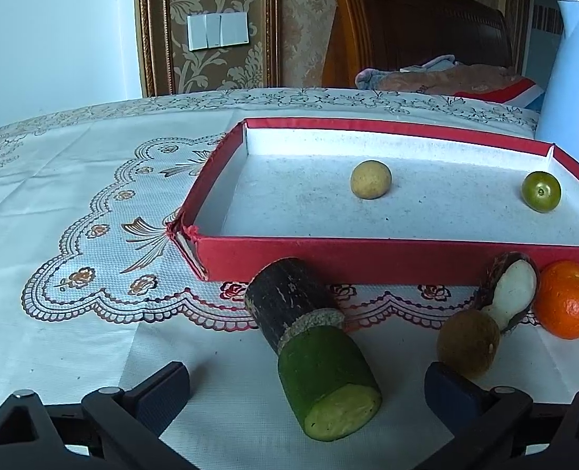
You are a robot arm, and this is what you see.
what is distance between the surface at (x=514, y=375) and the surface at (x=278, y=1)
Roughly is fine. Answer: I get 1105 mm.
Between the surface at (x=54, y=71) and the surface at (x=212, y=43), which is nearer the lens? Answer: The surface at (x=54, y=71) is nearer.
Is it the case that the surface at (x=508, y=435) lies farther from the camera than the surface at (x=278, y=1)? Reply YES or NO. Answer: NO
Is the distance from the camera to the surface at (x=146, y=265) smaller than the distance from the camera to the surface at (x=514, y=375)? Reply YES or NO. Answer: NO
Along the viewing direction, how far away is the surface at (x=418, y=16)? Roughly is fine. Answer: About 1357 mm from the camera.
